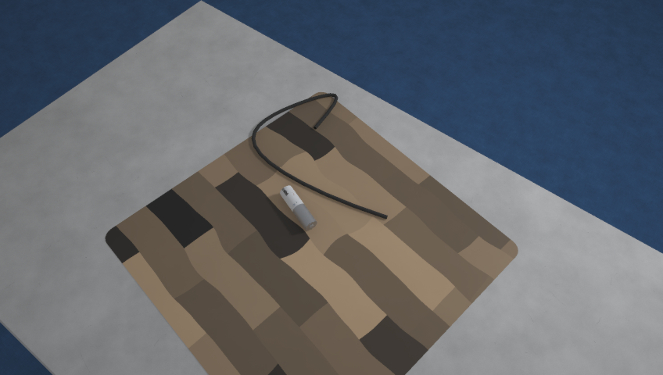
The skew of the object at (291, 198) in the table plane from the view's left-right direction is 57 degrees.
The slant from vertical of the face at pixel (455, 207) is 90 degrees.
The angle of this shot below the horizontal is 57 degrees.
